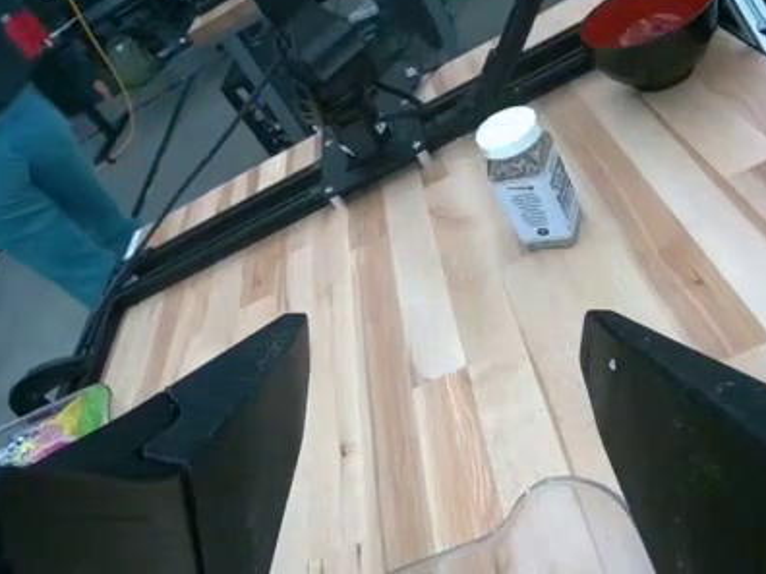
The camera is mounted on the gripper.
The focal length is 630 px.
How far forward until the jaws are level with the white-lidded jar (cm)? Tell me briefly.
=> 33.8 cm more.
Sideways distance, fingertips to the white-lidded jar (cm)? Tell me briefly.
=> 8.3 cm right to line up with the white-lidded jar.
